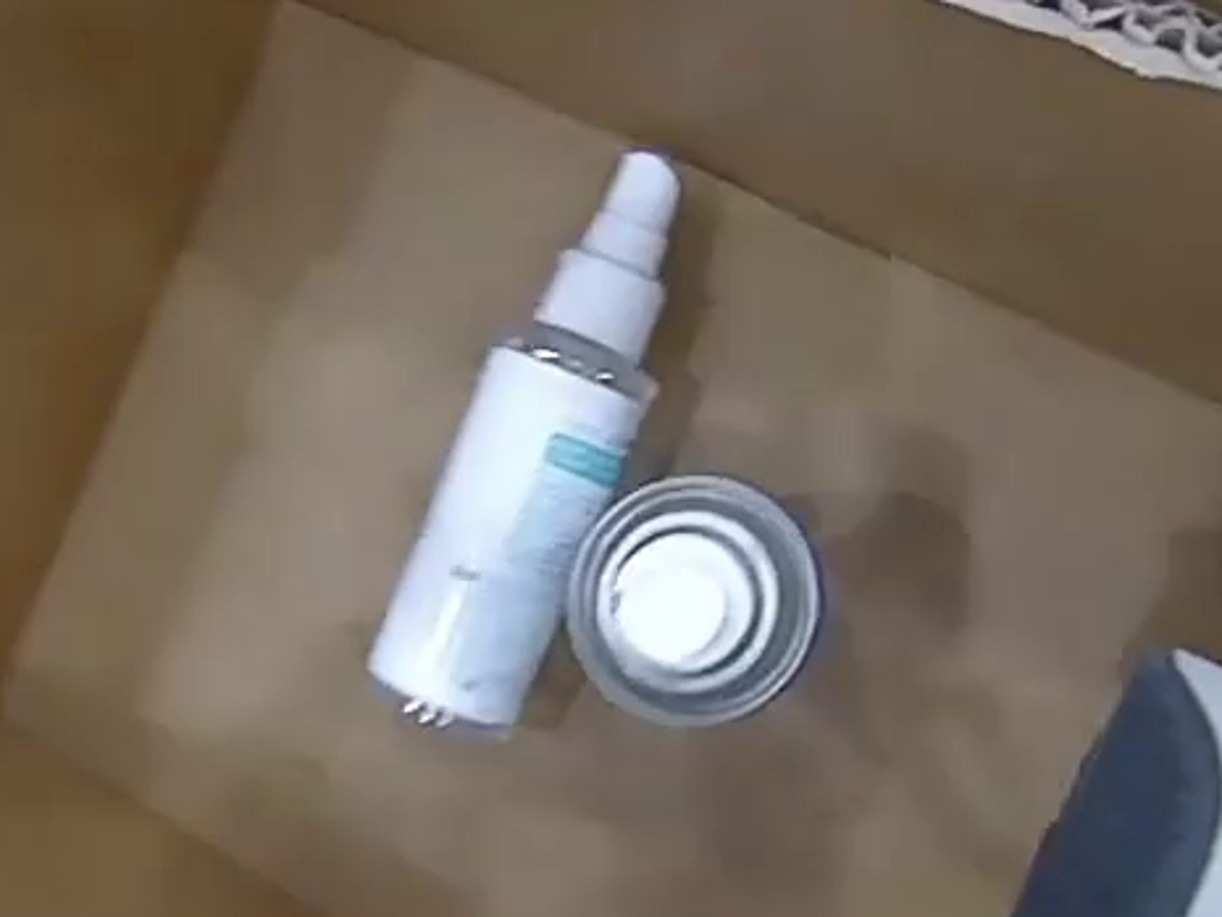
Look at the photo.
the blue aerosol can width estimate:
5.6 cm
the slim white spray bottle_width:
4.0 cm
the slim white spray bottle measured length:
14.5 cm
